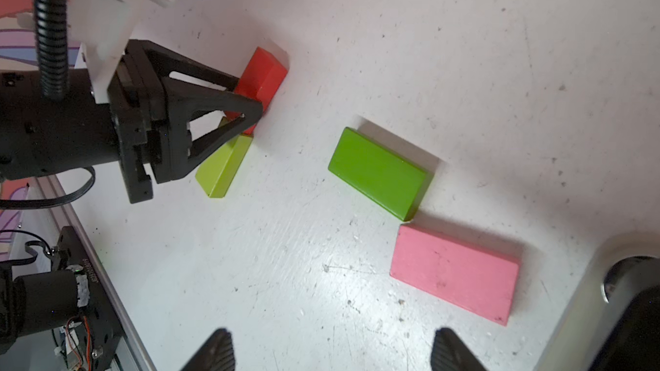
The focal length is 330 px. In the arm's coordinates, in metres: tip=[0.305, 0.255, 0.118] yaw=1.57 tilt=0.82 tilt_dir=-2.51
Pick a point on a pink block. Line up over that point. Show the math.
Pink block: at (455, 272)
Going straight down, the gripper lands at: (433, 289)
Offset right in the picture ≈ 0.012 m
Offset up in the picture ≈ 0.009 m
Picture right, in the arm's axes = (cos(yaw), sin(yaw)) = (cos(1.57), sin(1.57)) = (0.001, 1.000)
Picture up, in the arm's axes = (-sin(yaw), cos(yaw)) = (-1.000, 0.001)
Move = offset right * picture right + offset up * picture up = 0.012 * (0.001, 1.000) + 0.009 * (-1.000, 0.001) = (-0.009, 0.012) m
Target = tip + move = (0.305, 0.255) + (-0.009, 0.012) = (0.296, 0.267) m
Distance to move = sqrt((-0.009)^2 + 0.012^2) = 0.015 m
Lined up already (within 0.02 m)? 0.015 < 0.02, so yes
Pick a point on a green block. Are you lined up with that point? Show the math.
Green block: at (376, 171)
Going straight down, the gripper lands at: (433, 289)
Offset right in the picture ≈ -0.030 m
Offset up in the picture ≈ 0.060 m
Picture right, in the arm's axes = (cos(yaw), sin(yaw)) = (cos(1.57), sin(1.57)) = (0.001, 1.000)
Picture up, in the arm's axes = (-sin(yaw), cos(yaw)) = (-1.000, 0.001)
Move = offset right * picture right + offset up * picture up = -0.030 * (0.001, 1.000) + 0.060 * (-1.000, 0.001) = (-0.060, -0.030) m
Target = tip + move = (0.305, 0.255) + (-0.060, -0.030) = (0.245, 0.225) m
Distance to move = sqrt((-0.060)^2 + (-0.030)^2) = 0.067 m
Lined up (within 0.02 m)? 0.067 >= 0.02, so no
